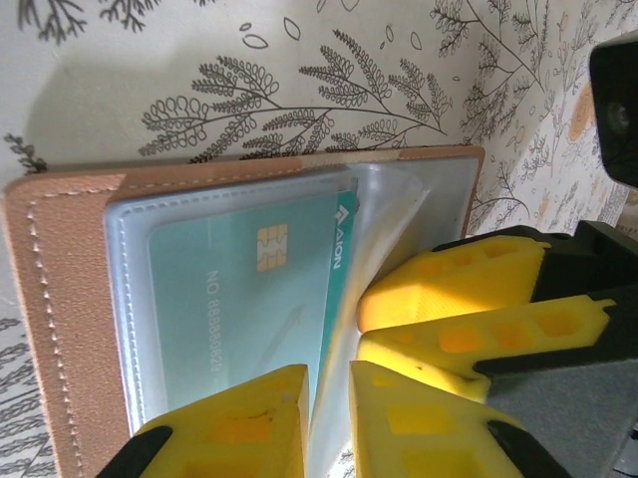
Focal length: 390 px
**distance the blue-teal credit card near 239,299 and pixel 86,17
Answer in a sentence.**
The direct distance between the blue-teal credit card near 239,299 and pixel 86,17 works out to 0.062 meters.

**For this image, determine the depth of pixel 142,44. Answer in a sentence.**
Looking through the camera, pixel 142,44 is about 0.067 meters away.

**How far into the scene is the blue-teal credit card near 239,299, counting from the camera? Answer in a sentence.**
From the lens, the blue-teal credit card near 239,299 is about 0.093 meters away.

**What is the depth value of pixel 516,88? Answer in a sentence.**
The z-distance from the camera to pixel 516,88 is 0.175 meters.

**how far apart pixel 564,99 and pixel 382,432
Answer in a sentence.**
Measured in 3D, the distance from pixel 564,99 to pixel 382,432 is 0.236 meters.

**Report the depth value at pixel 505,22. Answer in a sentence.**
The photo places pixel 505,22 at a depth of 0.148 meters.

